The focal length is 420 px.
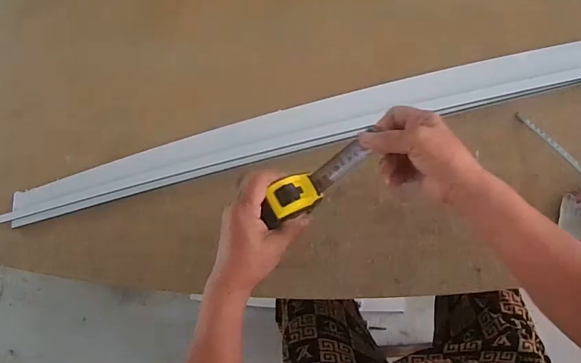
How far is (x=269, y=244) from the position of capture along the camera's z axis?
0.427m

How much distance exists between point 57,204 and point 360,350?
20.57 inches

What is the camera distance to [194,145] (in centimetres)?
53.9

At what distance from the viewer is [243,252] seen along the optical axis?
413 mm

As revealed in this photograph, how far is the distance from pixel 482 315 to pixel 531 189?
0.575 feet

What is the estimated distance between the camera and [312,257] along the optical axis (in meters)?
0.532

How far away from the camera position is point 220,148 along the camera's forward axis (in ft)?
1.742

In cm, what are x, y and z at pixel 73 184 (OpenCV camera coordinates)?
(-34.3, 1.1, 59.6)

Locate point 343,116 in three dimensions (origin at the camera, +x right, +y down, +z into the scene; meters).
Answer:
(0.062, -0.077, 0.489)

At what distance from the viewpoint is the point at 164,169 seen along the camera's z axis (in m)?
0.559

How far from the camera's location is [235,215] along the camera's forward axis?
16.47 inches

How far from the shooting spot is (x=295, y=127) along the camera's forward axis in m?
0.502

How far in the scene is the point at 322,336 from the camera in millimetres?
571

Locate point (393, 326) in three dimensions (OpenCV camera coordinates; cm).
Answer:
(24.2, 36.9, 99.4)
